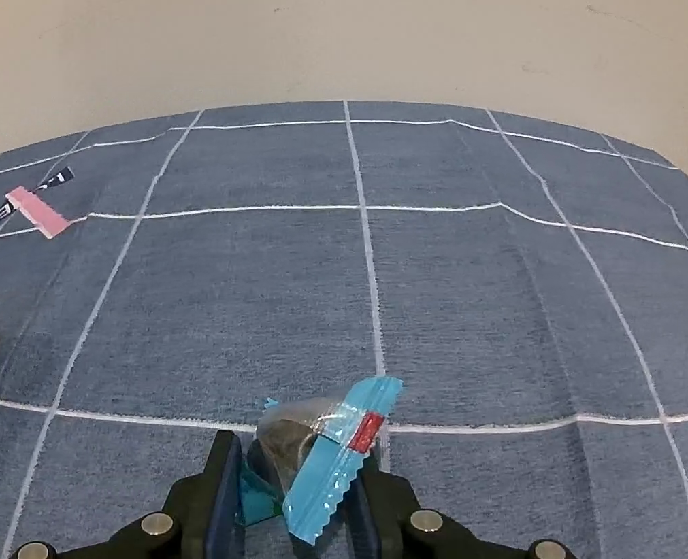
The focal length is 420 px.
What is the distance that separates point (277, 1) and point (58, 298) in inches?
11.07

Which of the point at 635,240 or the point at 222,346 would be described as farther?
the point at 635,240

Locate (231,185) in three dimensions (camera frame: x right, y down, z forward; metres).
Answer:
(-0.065, -0.057, 0.239)

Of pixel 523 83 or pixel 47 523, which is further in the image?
pixel 523 83

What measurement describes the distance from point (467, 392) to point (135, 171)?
0.250 m

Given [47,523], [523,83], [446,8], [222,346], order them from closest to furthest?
[47,523] → [222,346] → [446,8] → [523,83]

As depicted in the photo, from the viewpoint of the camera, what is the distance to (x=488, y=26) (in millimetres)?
300

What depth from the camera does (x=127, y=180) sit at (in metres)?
0.253

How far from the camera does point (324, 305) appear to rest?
0.170m

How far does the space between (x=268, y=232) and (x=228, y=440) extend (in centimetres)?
12.5

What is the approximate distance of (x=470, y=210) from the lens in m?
0.225

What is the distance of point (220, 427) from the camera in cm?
12.9

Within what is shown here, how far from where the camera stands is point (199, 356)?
0.494ft

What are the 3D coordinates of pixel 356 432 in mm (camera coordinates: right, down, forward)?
(3, 35, 92)

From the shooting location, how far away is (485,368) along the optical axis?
149mm

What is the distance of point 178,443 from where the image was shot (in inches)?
4.85

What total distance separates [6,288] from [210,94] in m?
0.242

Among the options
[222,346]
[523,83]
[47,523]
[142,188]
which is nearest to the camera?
[47,523]

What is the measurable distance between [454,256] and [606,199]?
153mm

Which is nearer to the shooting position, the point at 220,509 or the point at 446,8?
the point at 220,509

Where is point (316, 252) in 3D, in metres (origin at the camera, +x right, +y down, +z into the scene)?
(-0.012, -0.012, 0.194)

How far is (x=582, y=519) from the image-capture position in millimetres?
105

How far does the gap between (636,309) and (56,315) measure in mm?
285
